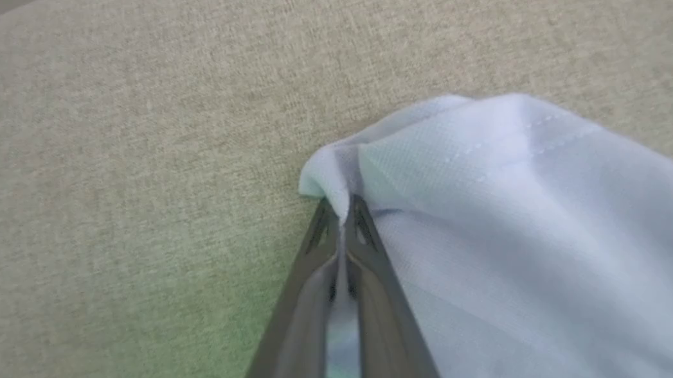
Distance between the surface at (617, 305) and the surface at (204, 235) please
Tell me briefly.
Roughly 11.4 cm.
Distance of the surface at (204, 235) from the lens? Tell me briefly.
It's about 8.8 cm away.
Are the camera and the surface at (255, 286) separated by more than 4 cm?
yes
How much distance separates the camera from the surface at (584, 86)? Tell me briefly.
Estimated at 8.5 cm.
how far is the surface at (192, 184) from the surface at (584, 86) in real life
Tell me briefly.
roughly 11.3 cm
